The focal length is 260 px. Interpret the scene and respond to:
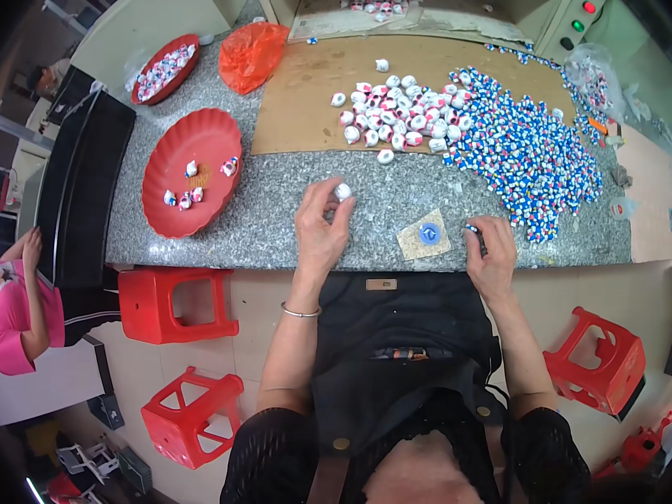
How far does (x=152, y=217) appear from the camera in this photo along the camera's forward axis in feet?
1.30

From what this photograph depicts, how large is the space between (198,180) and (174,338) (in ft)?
2.29

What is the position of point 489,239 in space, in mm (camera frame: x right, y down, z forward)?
(200, -16, 295)

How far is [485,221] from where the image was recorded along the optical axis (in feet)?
1.00

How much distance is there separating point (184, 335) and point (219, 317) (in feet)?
0.70

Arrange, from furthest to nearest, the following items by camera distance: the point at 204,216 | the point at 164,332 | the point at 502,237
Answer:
the point at 164,332, the point at 204,216, the point at 502,237

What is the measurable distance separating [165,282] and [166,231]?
0.52 meters

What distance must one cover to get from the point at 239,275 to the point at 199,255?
827mm

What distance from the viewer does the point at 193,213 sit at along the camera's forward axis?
1.389 feet

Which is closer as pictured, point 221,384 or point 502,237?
point 502,237

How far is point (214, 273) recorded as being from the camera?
3.489 ft

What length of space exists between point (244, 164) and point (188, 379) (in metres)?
1.22

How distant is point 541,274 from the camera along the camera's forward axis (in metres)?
0.91

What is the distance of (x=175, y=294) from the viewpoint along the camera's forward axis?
1.15 meters

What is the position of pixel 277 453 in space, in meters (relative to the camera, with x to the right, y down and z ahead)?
(-0.057, 0.192, 0.187)

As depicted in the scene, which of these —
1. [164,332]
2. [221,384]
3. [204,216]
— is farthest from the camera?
[221,384]

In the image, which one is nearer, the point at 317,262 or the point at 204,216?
the point at 317,262

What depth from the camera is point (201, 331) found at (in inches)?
37.72

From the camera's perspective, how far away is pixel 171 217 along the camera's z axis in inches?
16.21

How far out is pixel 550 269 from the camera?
2.931 feet

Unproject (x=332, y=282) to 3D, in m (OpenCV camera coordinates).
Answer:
(-0.008, 0.060, 0.497)

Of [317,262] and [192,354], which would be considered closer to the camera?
[317,262]

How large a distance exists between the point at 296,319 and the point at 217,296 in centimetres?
86.2
